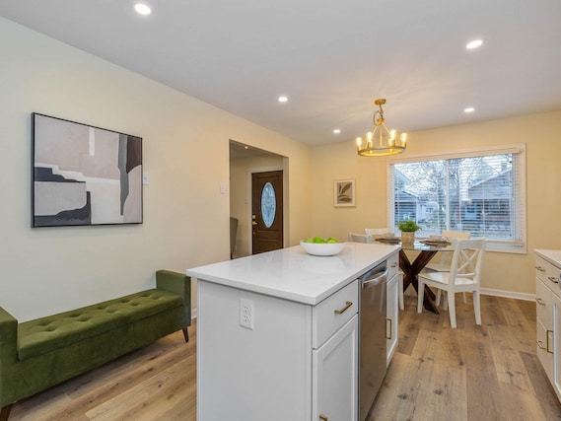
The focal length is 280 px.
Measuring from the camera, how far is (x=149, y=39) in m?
2.13

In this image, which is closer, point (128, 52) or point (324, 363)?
point (324, 363)

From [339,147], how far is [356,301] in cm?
439

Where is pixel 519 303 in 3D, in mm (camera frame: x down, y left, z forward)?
(1211, -3110, 3840)

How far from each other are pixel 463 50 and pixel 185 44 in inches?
87.5

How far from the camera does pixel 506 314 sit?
342 cm

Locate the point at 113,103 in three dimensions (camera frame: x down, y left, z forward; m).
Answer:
(-0.97, 1.50, 2.47)

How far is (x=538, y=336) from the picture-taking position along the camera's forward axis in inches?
85.2

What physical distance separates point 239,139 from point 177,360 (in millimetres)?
2781

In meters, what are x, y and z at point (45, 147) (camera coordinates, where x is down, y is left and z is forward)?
(-0.46, 1.72, 1.99)

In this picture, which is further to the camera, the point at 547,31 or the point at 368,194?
the point at 368,194

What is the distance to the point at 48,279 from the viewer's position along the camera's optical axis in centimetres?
204

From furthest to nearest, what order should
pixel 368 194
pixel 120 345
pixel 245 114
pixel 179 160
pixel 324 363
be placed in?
pixel 368 194 > pixel 245 114 > pixel 179 160 > pixel 120 345 > pixel 324 363

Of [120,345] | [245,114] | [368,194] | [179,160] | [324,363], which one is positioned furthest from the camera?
[368,194]

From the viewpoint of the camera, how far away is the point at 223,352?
1.31 m

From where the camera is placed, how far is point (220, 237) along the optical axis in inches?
142

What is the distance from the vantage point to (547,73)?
2.77m

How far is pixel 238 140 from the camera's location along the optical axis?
392 cm

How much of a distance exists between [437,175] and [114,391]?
4832 mm

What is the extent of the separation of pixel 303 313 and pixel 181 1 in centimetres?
195

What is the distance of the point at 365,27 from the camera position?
2.03m

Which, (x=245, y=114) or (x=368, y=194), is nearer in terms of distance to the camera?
(x=245, y=114)

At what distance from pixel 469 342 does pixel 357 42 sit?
9.19 feet
